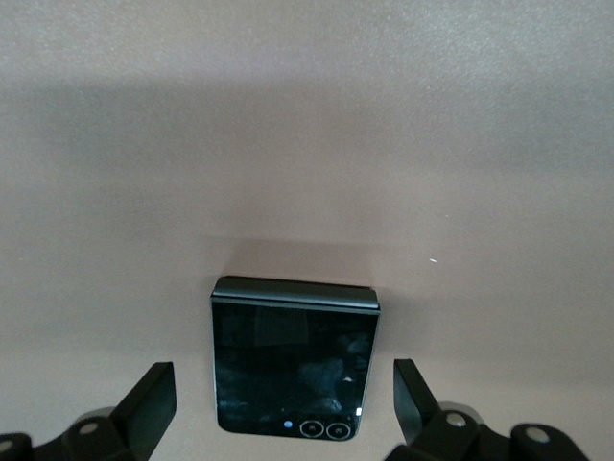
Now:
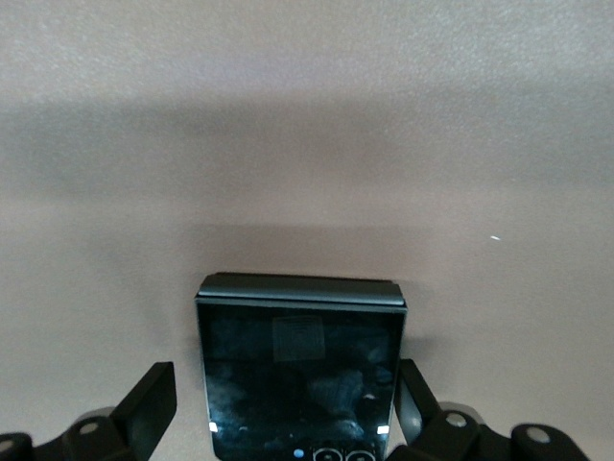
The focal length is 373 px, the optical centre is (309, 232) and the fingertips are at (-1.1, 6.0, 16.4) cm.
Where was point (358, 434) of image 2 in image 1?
[337, 409]
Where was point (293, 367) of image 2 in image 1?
[287, 354]
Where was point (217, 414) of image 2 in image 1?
[222, 391]
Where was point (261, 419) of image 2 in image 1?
[259, 396]
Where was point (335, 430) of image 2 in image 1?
[319, 406]
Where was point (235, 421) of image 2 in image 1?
[237, 397]
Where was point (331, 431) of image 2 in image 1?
[315, 407]
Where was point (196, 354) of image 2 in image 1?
[207, 339]
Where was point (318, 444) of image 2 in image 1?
[305, 417]
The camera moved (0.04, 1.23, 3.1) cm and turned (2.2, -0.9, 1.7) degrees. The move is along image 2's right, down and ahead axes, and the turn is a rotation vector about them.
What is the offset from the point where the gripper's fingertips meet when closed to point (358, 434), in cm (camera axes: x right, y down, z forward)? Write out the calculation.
In image 1: (337, 409)
Lens distortion: small
With the camera's turn undone = (337, 409) rotated by (-2.2, 0.9, -1.7) degrees = (349, 426)
Shift in x = 349 - 358 = -9 px, too small to triangulate
Depth ≈ 14.5 cm
Right of the camera = (x - centre x) × depth / focal length = (358 - 309) × 14.5 / 373 = 1.9 cm
Down from the camera = (y - centre y) × depth / focal length = (434 - 232) × 14.5 / 373 = 7.9 cm
From the fingertips = (right, down, depth) - fingertips = (1.9, 7.9, 14.5) - (-1.1, 6.0, 16.4) = (3.0, 1.9, -1.9) cm
Between the fingers? maybe
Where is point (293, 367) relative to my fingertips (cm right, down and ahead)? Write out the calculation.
In image 1: (287, 354)
Lens distortion: small
With the camera's turn undone = (287, 354) rotated by (-2.2, 0.9, -1.7) degrees = (297, 370)
Shift in x = 297 - 293 = 4 px, too small to triangulate
Depth ≈ 13.6 cm
Right of the camera = (x - centre x) × depth / focal length = (293 - 309) × 13.6 / 373 = -0.6 cm
Down from the camera = (y - centre y) × depth / focal length = (367 - 232) × 13.6 / 373 = 4.9 cm
From the fingertips = (right, down, depth) - fingertips = (-0.6, 4.9, 13.6) - (-1.1, 6.0, 16.4) = (0.5, -1.1, -2.8) cm
Between the fingers? maybe
